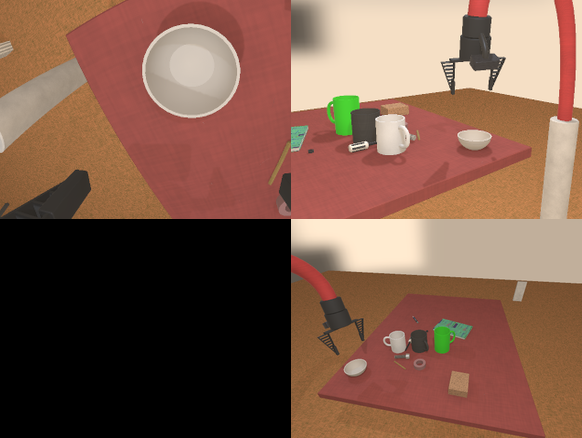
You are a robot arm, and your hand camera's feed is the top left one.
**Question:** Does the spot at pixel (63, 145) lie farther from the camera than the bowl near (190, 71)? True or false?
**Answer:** true

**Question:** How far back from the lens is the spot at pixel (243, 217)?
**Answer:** The camera is 30.4 centimeters from the spot at pixel (243, 217).

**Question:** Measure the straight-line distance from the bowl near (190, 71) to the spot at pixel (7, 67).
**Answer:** I get 165.3 centimeters.

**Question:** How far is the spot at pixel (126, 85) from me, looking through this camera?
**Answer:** About 24.3 centimeters from the camera.

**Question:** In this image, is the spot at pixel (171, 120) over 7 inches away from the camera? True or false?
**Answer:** true

